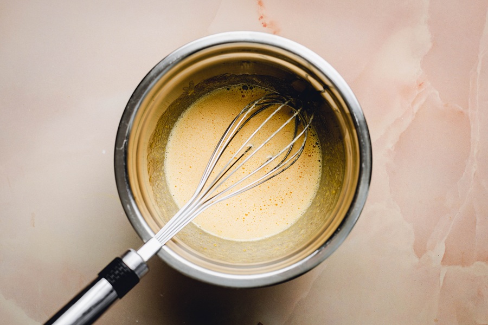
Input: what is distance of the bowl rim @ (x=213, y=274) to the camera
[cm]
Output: approximately 36.4 cm
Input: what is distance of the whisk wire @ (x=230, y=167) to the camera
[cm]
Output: approximately 43.5 cm
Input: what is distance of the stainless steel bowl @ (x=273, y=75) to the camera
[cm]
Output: approximately 41.0 cm
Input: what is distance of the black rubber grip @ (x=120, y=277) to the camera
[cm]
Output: approximately 34.4 cm
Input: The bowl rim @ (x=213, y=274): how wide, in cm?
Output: approximately 19.0 cm
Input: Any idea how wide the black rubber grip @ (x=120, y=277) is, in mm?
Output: approximately 23 mm
